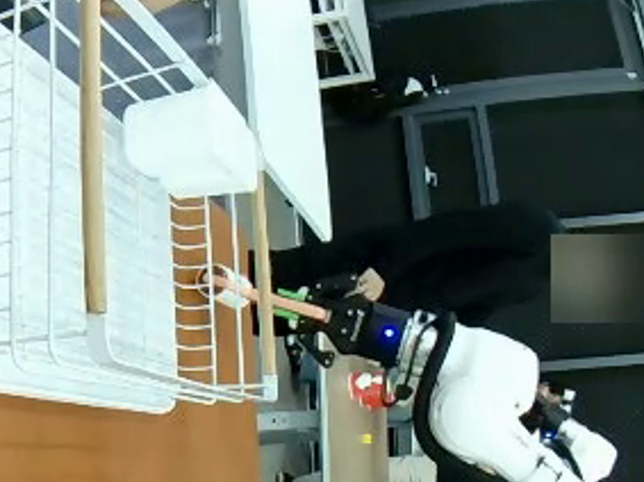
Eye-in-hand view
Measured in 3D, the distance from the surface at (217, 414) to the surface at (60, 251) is 451 mm.
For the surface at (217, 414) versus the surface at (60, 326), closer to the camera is the surface at (60, 326).
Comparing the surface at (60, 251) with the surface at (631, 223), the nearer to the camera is the surface at (60, 251).
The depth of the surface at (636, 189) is 3590 mm.
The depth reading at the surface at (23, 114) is 712 mm.
